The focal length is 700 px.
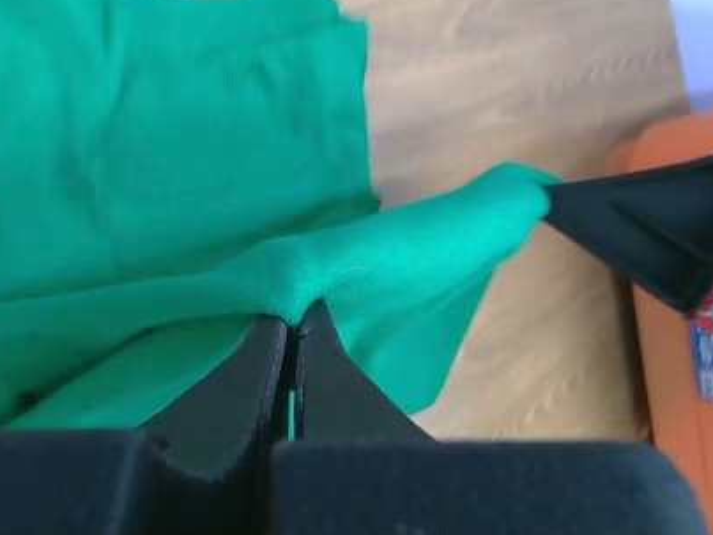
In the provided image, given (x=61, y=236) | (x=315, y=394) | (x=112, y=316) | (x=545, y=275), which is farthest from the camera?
(x=545, y=275)

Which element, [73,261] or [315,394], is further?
[73,261]

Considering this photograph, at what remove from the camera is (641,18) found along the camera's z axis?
600 millimetres

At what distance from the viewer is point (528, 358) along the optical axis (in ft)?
1.621

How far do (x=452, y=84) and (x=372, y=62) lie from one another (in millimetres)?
68

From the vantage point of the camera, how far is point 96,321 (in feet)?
0.828

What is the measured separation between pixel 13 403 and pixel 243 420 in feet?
0.758

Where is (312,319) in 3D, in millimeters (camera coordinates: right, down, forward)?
(-8, 9, 128)

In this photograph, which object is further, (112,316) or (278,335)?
(112,316)

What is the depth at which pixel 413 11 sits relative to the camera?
423 mm

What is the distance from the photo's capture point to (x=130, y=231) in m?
0.300

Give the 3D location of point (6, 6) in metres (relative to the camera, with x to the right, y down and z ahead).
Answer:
(-0.143, -0.107, 0.269)

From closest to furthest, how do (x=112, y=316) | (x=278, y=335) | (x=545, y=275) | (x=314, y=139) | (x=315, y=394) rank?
(x=315, y=394) < (x=278, y=335) < (x=112, y=316) < (x=314, y=139) < (x=545, y=275)

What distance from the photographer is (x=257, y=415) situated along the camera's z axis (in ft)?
0.276

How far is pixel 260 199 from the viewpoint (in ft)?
1.129

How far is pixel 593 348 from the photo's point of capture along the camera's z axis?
54.8cm

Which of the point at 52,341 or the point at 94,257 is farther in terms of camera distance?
the point at 94,257

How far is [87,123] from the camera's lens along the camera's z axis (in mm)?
289

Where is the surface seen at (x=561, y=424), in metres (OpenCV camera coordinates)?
(0.149, 0.114, 0.520)

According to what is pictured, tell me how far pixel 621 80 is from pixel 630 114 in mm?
30

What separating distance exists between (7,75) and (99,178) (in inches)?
2.16

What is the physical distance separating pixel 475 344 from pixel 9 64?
31.7 centimetres

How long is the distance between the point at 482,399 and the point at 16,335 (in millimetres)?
299
